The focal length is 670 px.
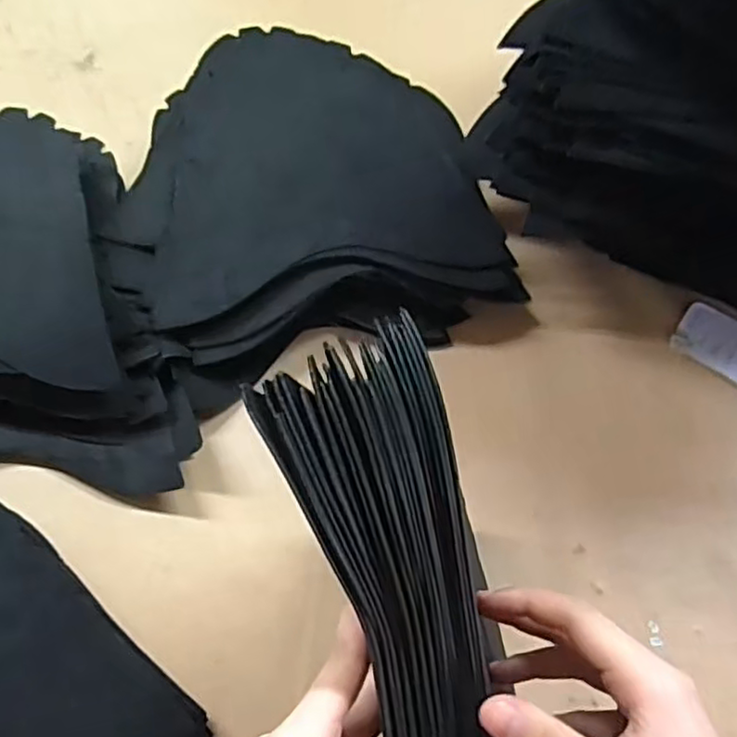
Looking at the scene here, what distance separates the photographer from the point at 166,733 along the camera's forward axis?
14.49 inches

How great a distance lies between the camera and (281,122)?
1.763ft

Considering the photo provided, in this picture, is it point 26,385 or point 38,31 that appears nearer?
point 26,385

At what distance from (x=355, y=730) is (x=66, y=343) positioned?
322 millimetres

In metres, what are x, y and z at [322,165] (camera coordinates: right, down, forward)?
(-0.036, -0.152, 0.531)

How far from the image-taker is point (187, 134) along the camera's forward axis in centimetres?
53.5

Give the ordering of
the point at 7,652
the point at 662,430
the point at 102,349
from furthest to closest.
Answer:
1. the point at 662,430
2. the point at 102,349
3. the point at 7,652

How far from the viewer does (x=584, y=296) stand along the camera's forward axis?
554 millimetres

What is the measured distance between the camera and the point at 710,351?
20.98 inches

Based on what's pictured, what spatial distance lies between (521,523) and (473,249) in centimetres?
20.7

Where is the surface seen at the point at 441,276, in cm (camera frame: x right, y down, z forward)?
(5.3, -6.6, 51.0)

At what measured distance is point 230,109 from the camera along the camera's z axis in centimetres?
53.6

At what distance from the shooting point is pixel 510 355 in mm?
529

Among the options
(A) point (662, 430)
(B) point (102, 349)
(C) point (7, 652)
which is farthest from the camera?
(A) point (662, 430)

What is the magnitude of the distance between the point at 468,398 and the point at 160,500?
23.8 cm

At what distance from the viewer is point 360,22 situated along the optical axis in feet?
2.361

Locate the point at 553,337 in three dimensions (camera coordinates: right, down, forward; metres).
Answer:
(0.143, -0.022, 0.538)

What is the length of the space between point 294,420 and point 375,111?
411 millimetres

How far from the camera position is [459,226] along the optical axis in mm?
536

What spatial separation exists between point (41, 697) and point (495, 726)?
28.3 cm

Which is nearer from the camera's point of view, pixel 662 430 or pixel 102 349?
pixel 102 349

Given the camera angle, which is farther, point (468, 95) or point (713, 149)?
point (468, 95)

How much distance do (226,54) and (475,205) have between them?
0.783 feet
